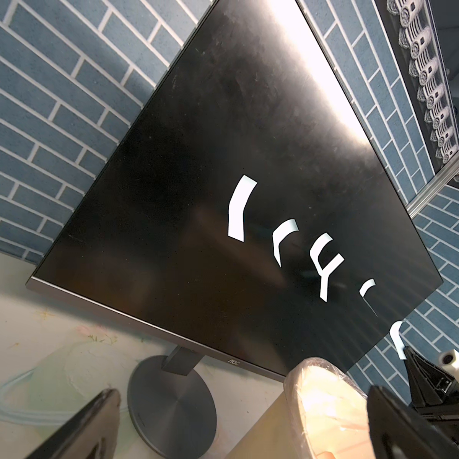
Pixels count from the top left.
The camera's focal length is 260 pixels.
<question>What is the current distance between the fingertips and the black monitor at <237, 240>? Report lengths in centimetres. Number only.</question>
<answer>23.2</answer>
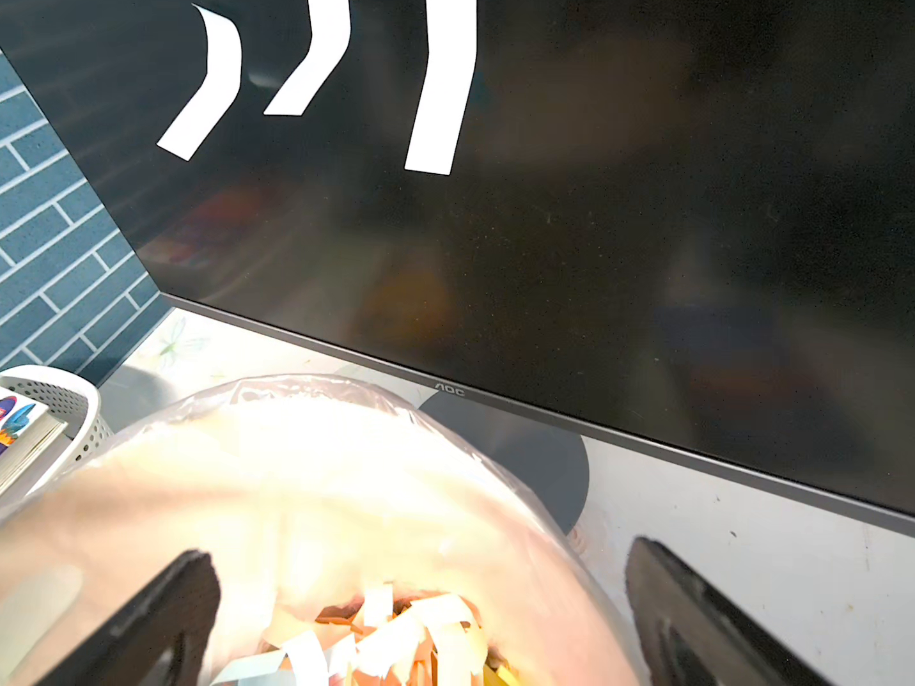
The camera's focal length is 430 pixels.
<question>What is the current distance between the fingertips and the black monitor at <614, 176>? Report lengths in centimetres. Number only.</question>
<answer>15.7</answer>
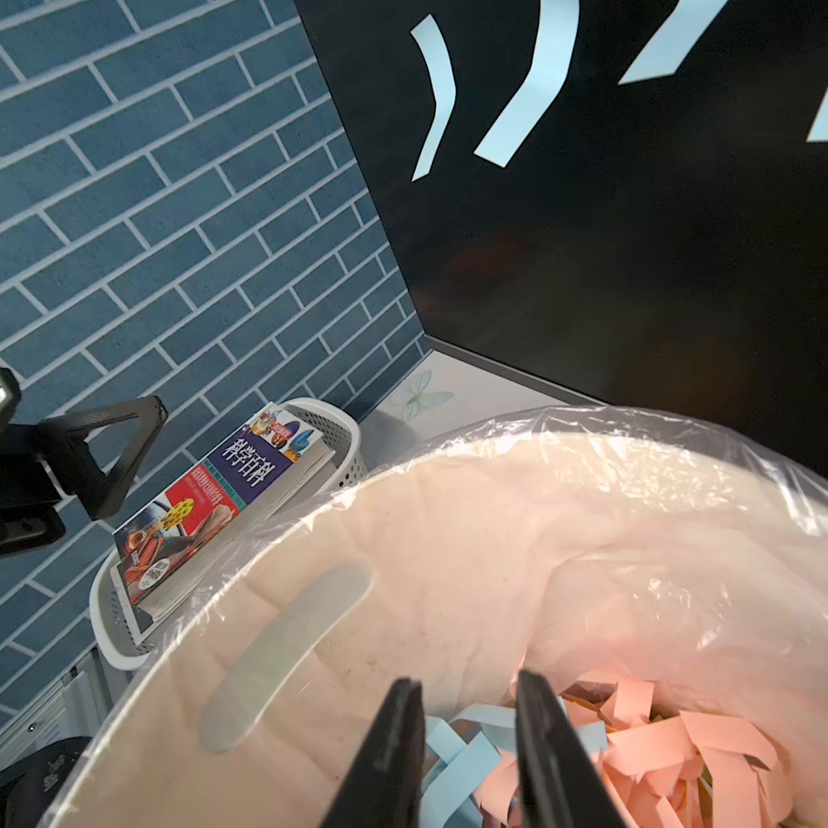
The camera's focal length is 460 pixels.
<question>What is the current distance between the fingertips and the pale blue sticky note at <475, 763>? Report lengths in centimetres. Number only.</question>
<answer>21.1</answer>
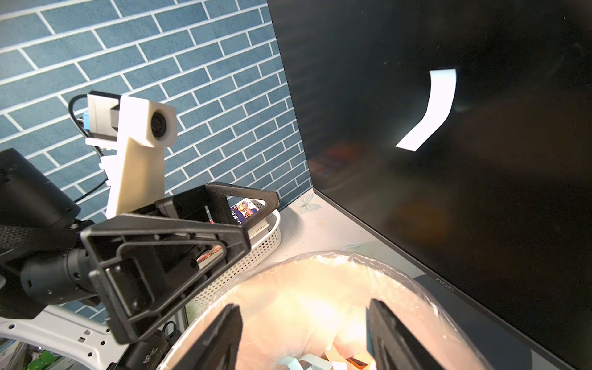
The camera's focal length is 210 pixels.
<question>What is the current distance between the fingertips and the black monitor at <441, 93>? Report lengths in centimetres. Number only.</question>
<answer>19.4</answer>
